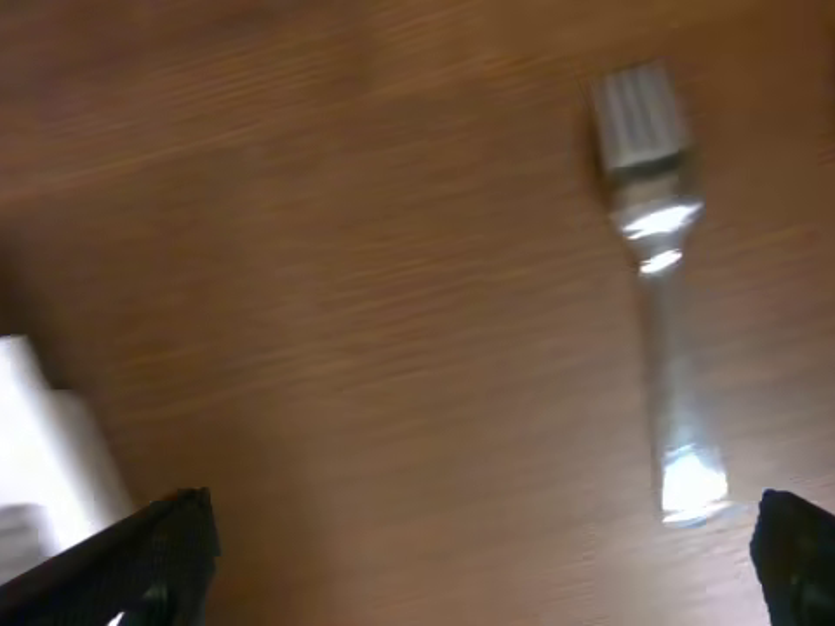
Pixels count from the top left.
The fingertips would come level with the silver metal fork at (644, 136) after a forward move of 148 millimetres.
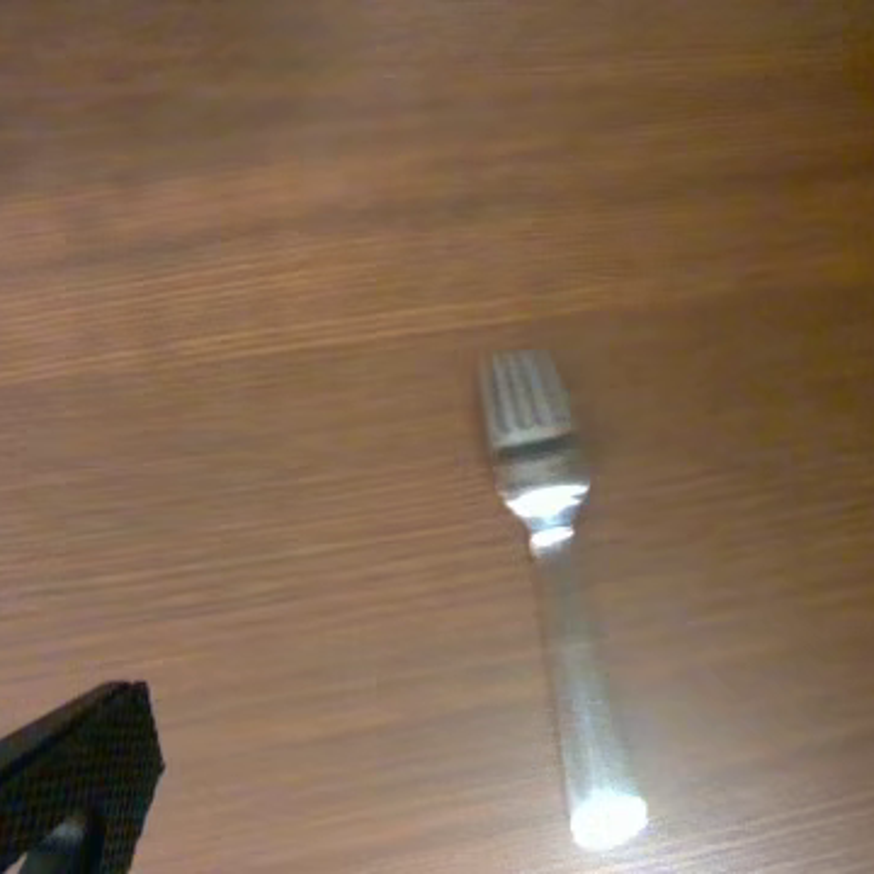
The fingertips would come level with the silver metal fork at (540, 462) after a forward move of 190 millimetres.
